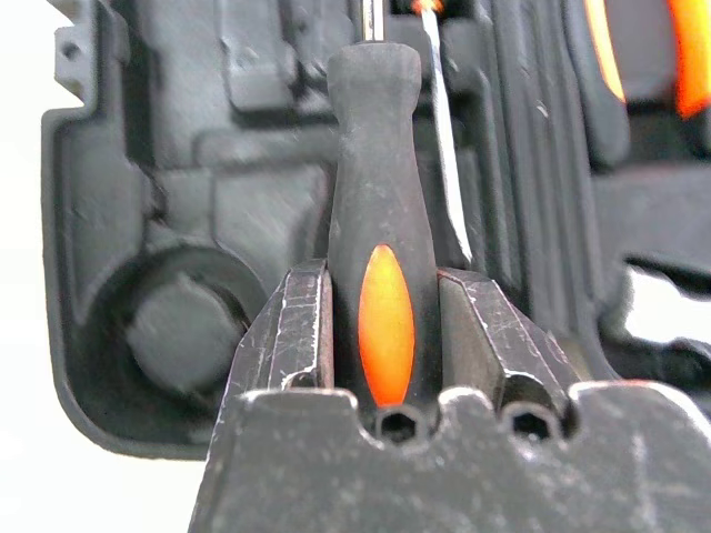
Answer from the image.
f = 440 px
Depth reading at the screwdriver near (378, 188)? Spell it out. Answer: Nine centimetres
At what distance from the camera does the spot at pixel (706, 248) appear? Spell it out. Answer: Twelve centimetres
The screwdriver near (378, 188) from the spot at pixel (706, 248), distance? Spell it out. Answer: Ten centimetres
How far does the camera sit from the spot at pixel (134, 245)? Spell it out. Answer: Thirteen centimetres
